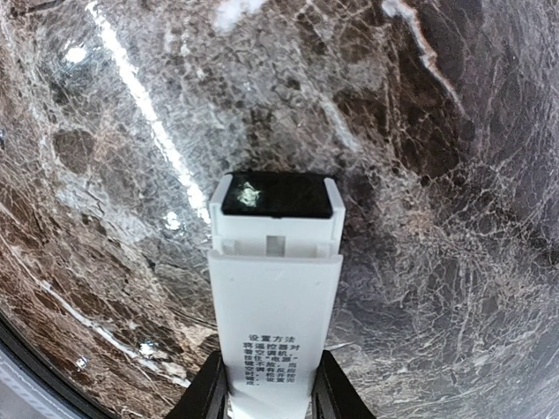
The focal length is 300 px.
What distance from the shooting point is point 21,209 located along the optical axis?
0.294 ft

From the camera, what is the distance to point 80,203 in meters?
0.09

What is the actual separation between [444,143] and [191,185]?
7.6 centimetres

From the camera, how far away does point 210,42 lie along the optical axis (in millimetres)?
68

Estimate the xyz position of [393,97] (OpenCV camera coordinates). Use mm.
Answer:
(31, -30, 74)

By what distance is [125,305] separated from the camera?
0.11 metres

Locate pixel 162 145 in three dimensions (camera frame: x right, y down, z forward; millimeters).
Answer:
(-33, -18, 80)

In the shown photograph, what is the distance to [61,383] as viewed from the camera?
0.497 feet

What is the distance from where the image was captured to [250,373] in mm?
84

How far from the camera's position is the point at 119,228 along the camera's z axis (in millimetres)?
92

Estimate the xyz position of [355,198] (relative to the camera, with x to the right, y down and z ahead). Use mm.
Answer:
(22, -3, 87)

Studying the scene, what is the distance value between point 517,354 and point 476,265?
0.10 m

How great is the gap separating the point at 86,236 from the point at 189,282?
4.2cm

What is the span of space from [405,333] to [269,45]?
0.12 meters

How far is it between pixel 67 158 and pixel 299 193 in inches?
2.98

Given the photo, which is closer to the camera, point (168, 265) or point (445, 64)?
point (445, 64)

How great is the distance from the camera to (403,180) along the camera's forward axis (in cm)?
8.4

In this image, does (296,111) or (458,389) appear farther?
(458,389)

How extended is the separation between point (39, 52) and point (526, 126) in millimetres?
159

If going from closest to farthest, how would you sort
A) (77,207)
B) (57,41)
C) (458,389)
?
1. (57,41)
2. (77,207)
3. (458,389)

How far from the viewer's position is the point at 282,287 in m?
0.07

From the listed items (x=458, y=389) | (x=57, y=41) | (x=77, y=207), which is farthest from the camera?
(x=458, y=389)
